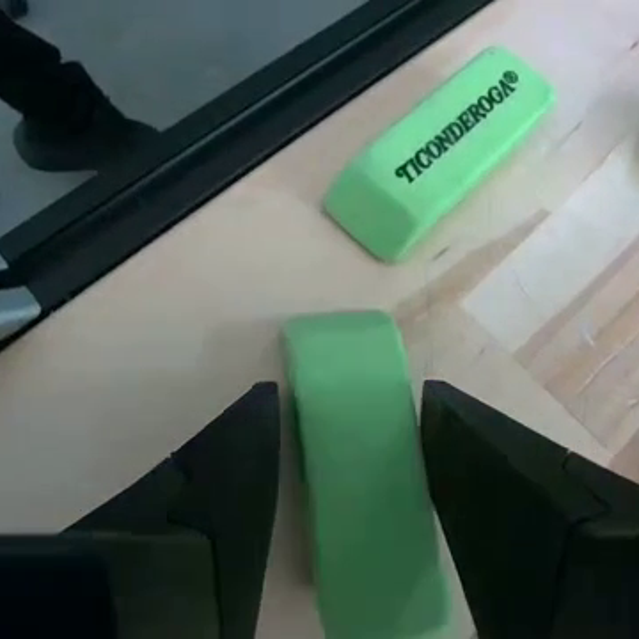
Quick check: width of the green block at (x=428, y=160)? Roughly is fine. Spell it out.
two centimetres
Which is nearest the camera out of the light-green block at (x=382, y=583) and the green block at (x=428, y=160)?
the light-green block
